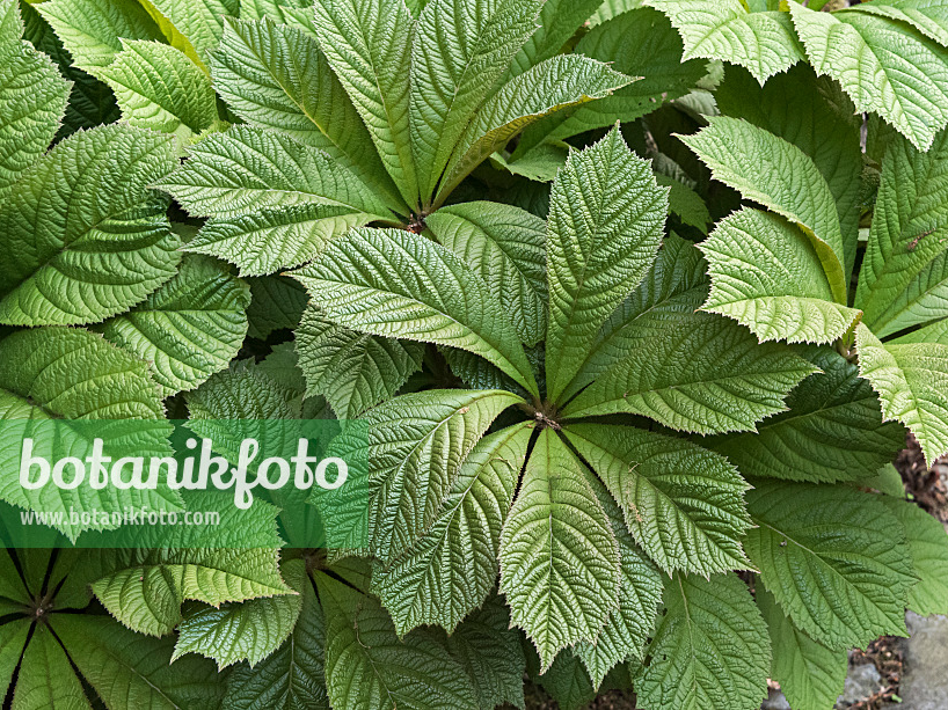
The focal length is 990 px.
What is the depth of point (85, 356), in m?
0.734
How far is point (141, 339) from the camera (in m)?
0.761
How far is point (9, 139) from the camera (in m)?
0.754
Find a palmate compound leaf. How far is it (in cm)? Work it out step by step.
Position in the image: (597, 248)
Edge pixels: (556, 397), (620, 136)
Size in the image = sqrt((620 - 556)^2 + (397 - 136)^2) = 269 px
Actual size ≈ 20.6 cm
Depth = focal length * actual size / size in the image = 990 * 20.6 / 269 = 75.8 cm
